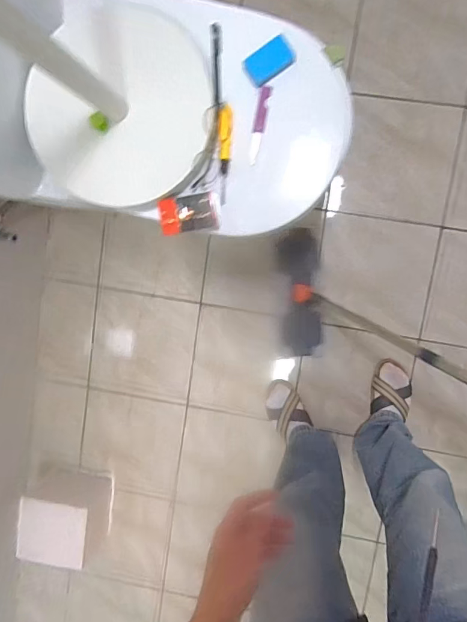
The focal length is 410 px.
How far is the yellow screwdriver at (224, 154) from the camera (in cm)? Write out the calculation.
Opposite edges: (224, 102), (224, 203)
Real size parallel to the image plane ≈ 15.8 cm
Apparent size = 203 - 102 = 101 px
Distance = focal length * real size / apparent size = 410 * 15.8 / 101 = 64.1 cm
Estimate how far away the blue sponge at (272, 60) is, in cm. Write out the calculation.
Opposite edges: (247, 76), (290, 45)
Real size parallel to the image plane ≈ 8.1 cm
Apparent size = sqrt((290 - 247)^2 + (76 - 45)^2) = 53 px
Distance = focal length * real size / apparent size = 410 * 8.1 / 53 = 62.7 cm
